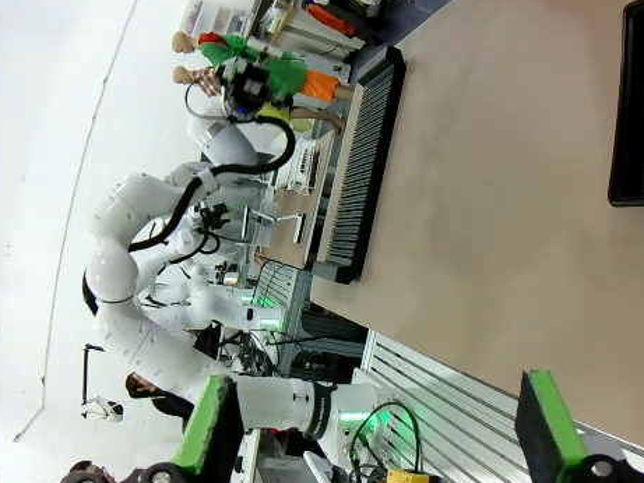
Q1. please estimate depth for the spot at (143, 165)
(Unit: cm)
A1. 506.0

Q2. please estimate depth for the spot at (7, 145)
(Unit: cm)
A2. 458.1

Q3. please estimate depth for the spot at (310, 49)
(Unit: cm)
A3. 506.0

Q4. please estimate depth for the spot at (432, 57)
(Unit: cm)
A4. 84.3

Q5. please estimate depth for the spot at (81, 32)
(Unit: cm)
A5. 468.3

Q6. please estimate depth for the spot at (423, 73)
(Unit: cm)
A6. 87.1

